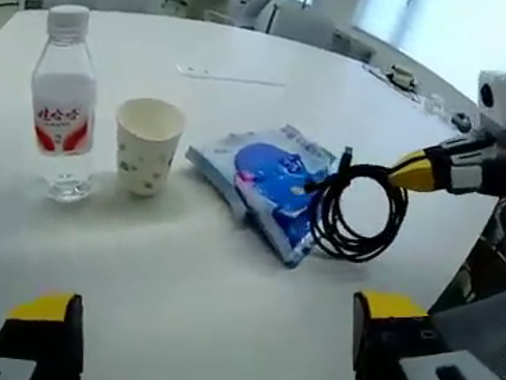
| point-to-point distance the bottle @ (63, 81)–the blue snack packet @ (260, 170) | 24 cm |
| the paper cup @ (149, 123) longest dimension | 9 cm |
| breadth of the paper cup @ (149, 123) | 5 cm |
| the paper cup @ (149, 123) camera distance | 26 cm |
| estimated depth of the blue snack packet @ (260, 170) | 35 cm |
